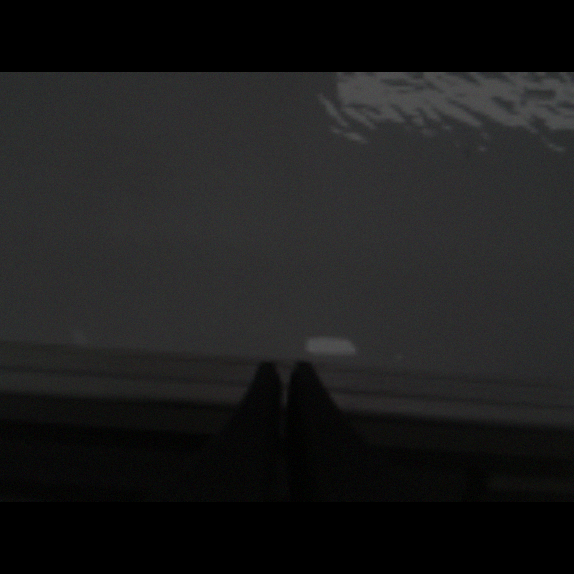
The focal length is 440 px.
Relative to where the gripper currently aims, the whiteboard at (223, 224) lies 3 centimeters left and 2 centimeters up.
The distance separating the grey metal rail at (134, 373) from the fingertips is 8 centimeters.
